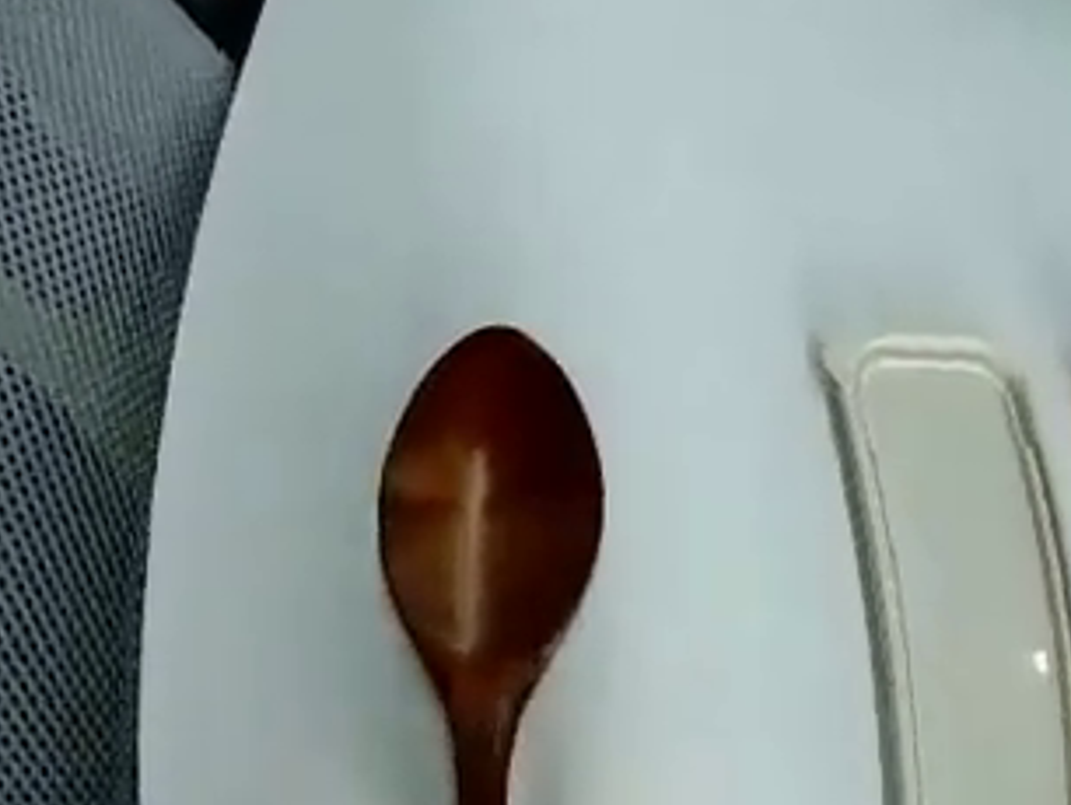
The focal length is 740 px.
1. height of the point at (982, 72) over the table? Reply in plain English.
Measured up from the table, the point at (982, 72) is at 0 millimeters.
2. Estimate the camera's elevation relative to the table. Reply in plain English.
The camera is 138 millimeters above the table.
